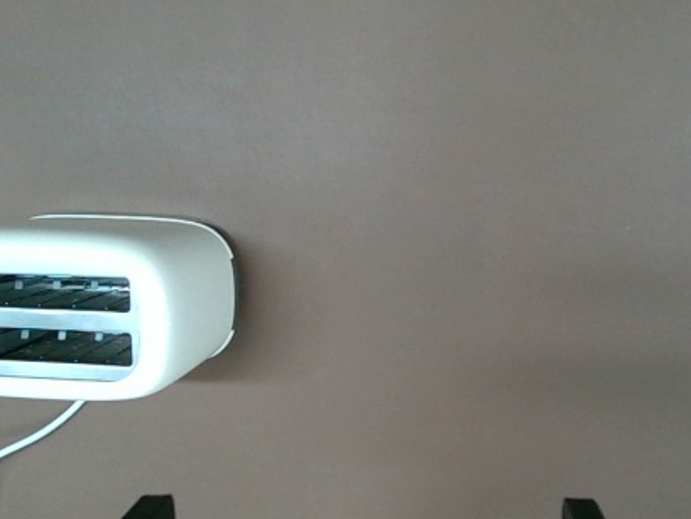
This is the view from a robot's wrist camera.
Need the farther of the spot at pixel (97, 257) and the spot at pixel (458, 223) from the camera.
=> The spot at pixel (458, 223)
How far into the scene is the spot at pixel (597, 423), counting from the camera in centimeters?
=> Roughly 61.6cm
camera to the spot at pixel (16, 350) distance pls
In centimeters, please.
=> Roughly 57.2cm
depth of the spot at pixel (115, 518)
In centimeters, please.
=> Roughly 69.8cm
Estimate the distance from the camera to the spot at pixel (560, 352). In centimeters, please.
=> Roughly 61.3cm
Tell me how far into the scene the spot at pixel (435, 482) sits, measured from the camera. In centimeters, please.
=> Roughly 64.5cm
